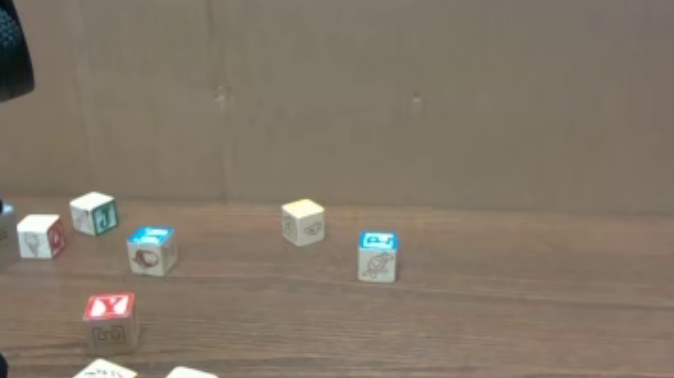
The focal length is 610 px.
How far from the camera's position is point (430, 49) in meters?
0.574

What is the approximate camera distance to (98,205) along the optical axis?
1.844 ft

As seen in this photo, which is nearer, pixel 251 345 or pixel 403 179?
pixel 251 345

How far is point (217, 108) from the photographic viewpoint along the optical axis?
61.3 centimetres

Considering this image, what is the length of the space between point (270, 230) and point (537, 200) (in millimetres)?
269

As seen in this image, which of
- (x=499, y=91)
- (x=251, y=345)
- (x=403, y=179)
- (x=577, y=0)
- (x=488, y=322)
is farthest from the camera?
(x=403, y=179)

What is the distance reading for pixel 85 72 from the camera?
2.007 ft

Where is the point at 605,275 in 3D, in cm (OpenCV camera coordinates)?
(21.8, 7.1, 50.5)

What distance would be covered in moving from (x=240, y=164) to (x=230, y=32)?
0.133 meters

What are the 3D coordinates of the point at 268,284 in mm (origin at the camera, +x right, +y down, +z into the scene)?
(-56, 78, 488)

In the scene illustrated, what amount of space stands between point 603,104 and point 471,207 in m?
0.154

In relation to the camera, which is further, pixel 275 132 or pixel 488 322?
pixel 275 132

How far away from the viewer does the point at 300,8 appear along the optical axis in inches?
22.38

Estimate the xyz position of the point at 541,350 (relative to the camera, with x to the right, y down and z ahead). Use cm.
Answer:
(13.7, 10.9, 41.1)

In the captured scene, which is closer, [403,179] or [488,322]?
[488,322]

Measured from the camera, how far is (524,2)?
0.553 meters

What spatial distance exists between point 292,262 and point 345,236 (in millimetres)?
69

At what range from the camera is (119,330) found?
0.395 metres

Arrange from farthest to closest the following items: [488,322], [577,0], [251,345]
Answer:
[577,0]
[488,322]
[251,345]

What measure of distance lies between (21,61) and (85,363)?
306 mm

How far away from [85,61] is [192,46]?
11.4cm

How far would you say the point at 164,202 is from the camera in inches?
25.45

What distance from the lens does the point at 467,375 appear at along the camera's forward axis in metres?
0.385
